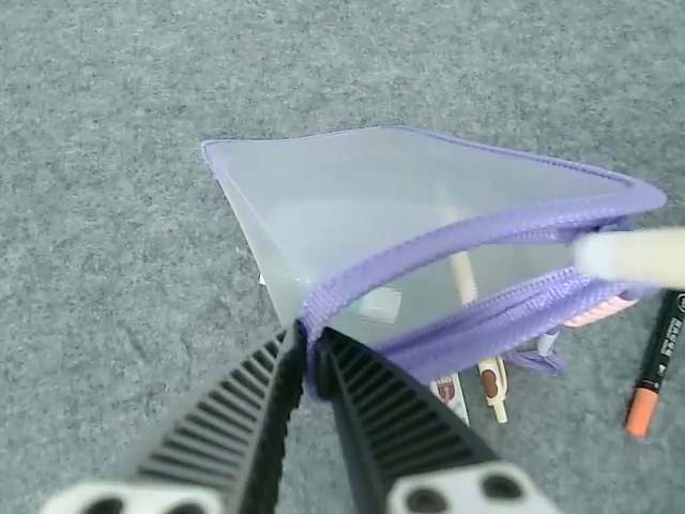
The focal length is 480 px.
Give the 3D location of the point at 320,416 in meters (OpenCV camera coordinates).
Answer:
(-0.011, 0.089, 0.272)

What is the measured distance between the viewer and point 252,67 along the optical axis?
0.343 meters

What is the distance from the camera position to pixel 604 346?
11.57 inches

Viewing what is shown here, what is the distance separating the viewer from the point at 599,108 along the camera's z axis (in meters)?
0.349

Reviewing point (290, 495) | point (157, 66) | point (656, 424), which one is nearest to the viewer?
point (290, 495)

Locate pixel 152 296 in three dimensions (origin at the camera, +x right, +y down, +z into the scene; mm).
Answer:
(-112, 23, 288)

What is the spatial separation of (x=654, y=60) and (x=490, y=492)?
16.06 inches

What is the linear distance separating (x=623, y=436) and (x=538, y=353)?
6.4cm

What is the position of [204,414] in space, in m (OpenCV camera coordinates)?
(-0.025, 0.029, 0.090)

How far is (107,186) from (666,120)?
0.389 metres

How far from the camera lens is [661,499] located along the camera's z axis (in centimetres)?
26.8

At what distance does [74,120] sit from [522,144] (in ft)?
0.995

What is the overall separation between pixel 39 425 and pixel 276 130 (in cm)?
22.5

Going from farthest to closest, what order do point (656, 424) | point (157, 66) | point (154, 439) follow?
point (157, 66), point (656, 424), point (154, 439)

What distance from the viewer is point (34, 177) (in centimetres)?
30.8

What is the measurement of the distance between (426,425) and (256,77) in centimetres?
30.6

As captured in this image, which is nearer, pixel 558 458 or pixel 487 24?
pixel 558 458

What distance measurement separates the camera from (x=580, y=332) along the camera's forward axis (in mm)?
296

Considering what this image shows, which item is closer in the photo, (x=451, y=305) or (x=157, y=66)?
(x=451, y=305)

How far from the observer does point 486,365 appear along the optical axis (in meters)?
0.279

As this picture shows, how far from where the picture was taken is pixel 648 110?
1.149ft

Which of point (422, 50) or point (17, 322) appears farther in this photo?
point (422, 50)

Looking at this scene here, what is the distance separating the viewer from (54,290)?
286 mm
